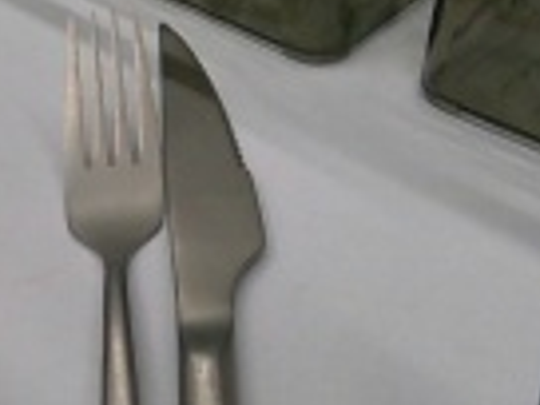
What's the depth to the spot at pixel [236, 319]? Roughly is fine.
0.18 m
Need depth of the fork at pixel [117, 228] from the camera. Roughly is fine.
0.20 m
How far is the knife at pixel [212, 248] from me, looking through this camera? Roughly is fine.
0.19 m
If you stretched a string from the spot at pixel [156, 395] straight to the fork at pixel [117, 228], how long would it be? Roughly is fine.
0.05 m
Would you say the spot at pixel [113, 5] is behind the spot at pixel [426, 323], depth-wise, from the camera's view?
Yes
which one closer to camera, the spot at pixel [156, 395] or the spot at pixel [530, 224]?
The spot at pixel [156, 395]
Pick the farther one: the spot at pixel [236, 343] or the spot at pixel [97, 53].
The spot at pixel [97, 53]
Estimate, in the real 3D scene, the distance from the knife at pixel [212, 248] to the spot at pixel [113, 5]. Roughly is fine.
0.11 m
